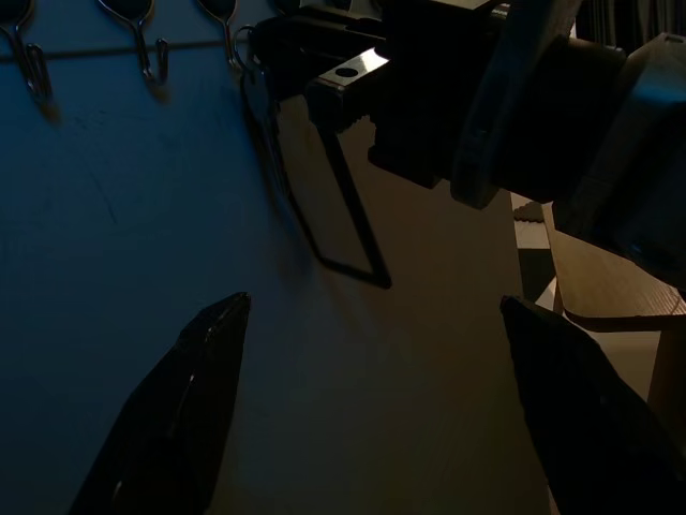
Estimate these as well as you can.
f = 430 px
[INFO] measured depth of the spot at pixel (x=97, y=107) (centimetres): 14
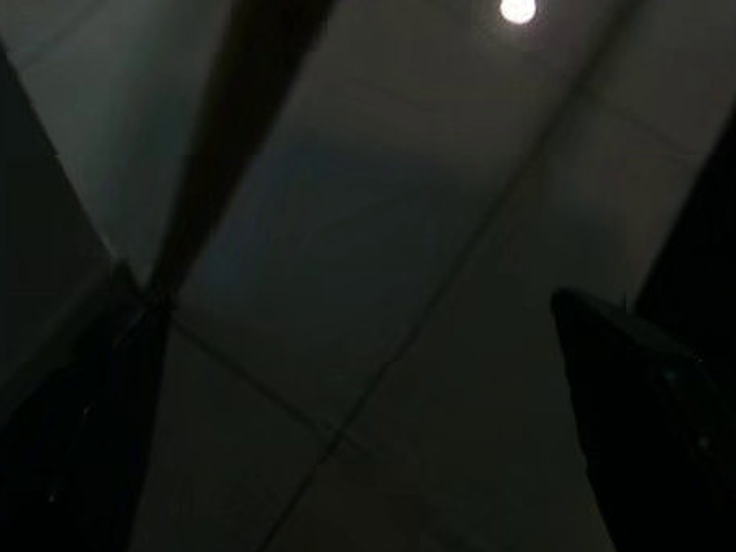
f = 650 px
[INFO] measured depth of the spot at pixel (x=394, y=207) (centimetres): 84
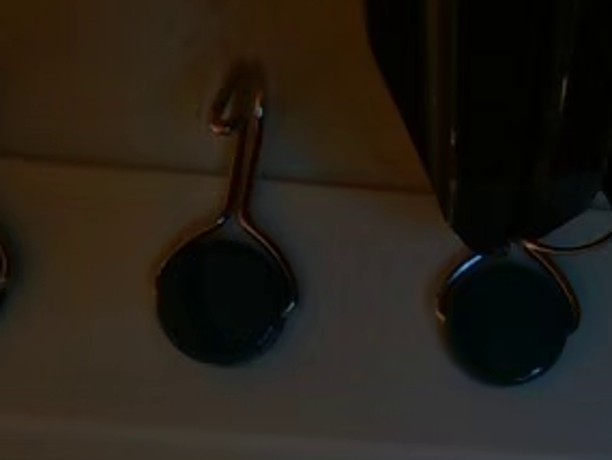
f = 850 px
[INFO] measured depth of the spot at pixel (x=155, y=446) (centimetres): 11
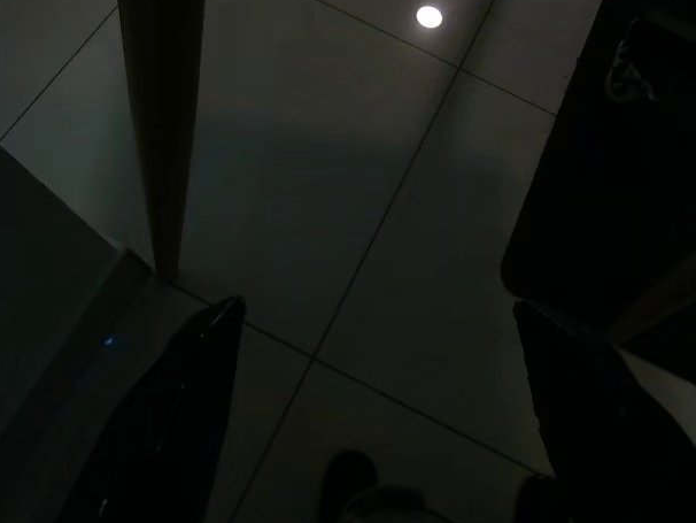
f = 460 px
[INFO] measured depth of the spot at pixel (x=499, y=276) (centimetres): 75
